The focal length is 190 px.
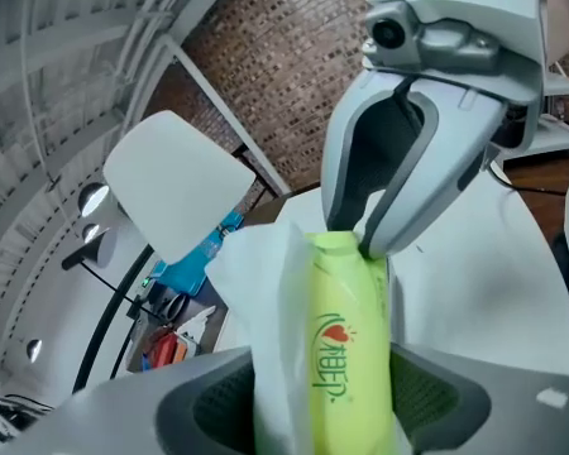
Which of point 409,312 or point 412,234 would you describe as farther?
point 409,312

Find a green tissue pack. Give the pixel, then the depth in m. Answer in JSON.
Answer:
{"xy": [344, 359], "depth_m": 0.080}

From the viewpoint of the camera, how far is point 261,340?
0.086 m

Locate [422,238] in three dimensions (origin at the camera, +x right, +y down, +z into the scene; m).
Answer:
(0.221, 0.013, 0.256)

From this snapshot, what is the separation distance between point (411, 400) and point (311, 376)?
0.053 m

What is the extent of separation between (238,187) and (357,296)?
0.822 feet

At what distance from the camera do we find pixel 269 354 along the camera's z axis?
0.263ft

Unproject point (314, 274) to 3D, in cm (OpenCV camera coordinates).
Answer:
(1.7, 2.7, 10.6)

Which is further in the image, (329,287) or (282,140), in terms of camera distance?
(282,140)

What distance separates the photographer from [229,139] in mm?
2345

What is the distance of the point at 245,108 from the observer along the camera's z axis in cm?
201.5

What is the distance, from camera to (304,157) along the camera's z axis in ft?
7.172

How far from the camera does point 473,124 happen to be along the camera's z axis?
2.07 inches

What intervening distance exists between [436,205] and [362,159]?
2.42 inches

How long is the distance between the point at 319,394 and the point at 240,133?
8.089 ft

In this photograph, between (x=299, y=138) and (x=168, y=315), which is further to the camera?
(x=299, y=138)

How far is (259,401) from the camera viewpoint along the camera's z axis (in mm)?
72

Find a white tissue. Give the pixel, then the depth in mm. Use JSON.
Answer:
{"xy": [262, 334], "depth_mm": 88}

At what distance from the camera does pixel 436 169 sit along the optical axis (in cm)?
6.6
